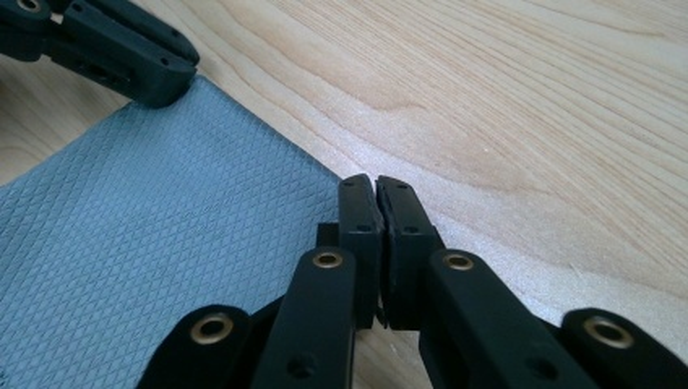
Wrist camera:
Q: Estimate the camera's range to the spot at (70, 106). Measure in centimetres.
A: 14.8 centimetres
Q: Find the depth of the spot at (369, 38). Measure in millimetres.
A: 156 millimetres
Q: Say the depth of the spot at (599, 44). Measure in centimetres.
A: 14.5 centimetres
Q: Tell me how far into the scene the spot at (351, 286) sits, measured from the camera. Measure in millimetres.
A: 61 millimetres
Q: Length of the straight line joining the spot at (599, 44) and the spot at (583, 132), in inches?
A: 1.9 inches
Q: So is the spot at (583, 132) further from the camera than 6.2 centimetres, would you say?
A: yep
